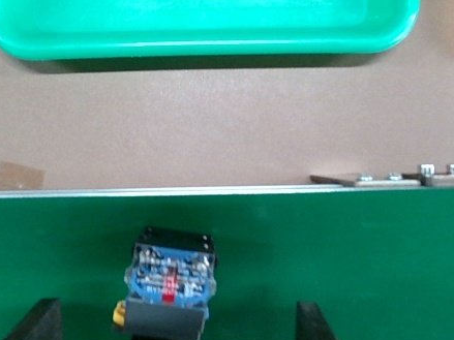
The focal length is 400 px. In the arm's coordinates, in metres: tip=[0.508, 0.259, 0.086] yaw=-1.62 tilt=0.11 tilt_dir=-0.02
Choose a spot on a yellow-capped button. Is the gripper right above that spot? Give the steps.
Yellow-capped button: pixel (170, 278)
Spot straight below the gripper: (182, 311)
Gap right in the picture ≈ -0.003 m
Gap up in the picture ≈ 0.018 m
Picture right, in the arm's axes = (cos(yaw), sin(yaw)) = (cos(-1.62), sin(-1.62)) = (-0.049, -0.999)
Picture up, in the arm's axes = (-sin(yaw), cos(yaw)) = (0.999, -0.049)
Move = gap right × picture right + gap up × picture up = -0.003 × (-0.049, -0.999) + 0.018 × (0.999, -0.049) = (0.018, 0.002) m
Target = tip + move = (0.508, 0.259) + (0.018, 0.002) = (0.526, 0.261) m
Length of the move = √(0.018² + 0.002²) = 0.018 m
Lined up (within 0.02 m)? 0.018 < 0.02, so yes
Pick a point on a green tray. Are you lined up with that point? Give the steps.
Green tray: pixel (185, 45)
Spot straight below the gripper: (182, 311)
Gap right in the picture ≈ 0.000 m
Gap up in the picture ≈ 0.128 m
Picture right, in the arm's axes = (cos(yaw), sin(yaw)) = (cos(-1.62), sin(-1.62)) = (-0.049, -0.999)
Picture up, in the arm's axes = (-sin(yaw), cos(yaw)) = (0.999, -0.049)
Move = gap right × picture right + gap up × picture up = 0.000 × (-0.049, -0.999) + 0.128 × (0.999, -0.049) = (0.128, -0.006) m
Target = tip + move = (0.508, 0.259) + (0.128, -0.006) = (0.636, 0.253) m
Length of the move = √(0.128² + (-0.006)²) = 0.128 m
Lined up (within 0.02 m)? 0.128 ≥ 0.02, so no
